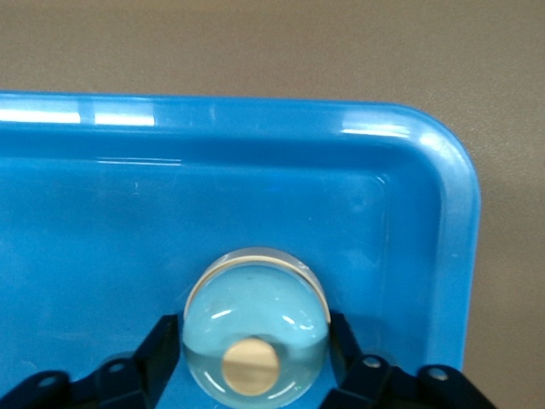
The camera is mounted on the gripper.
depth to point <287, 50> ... 14 centimeters
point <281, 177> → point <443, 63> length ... 9 centimeters
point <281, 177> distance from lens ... 15 centimeters
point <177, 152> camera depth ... 14 centimeters
